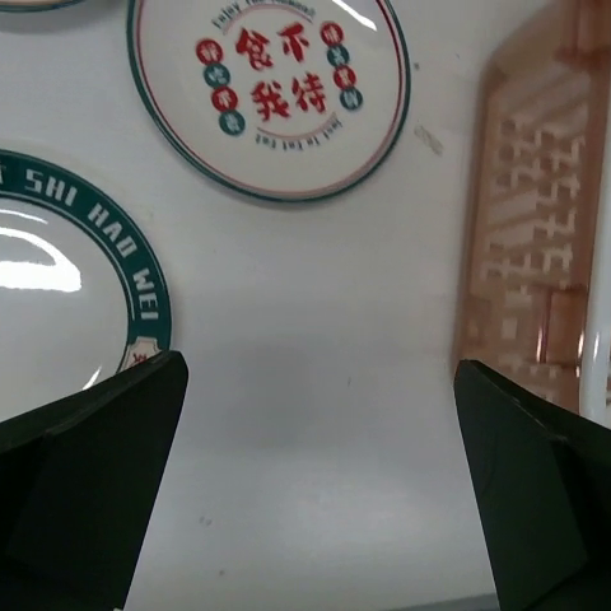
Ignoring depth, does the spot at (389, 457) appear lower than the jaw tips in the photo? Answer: yes
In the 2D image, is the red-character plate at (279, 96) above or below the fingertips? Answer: above
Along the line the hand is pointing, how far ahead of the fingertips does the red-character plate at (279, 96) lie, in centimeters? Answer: ~26.9 cm
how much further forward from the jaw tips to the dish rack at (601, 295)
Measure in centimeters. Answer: ~8.9 cm
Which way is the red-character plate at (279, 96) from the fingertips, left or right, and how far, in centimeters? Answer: 3.9 cm to the left
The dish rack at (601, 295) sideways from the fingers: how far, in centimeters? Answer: 14.3 cm to the right
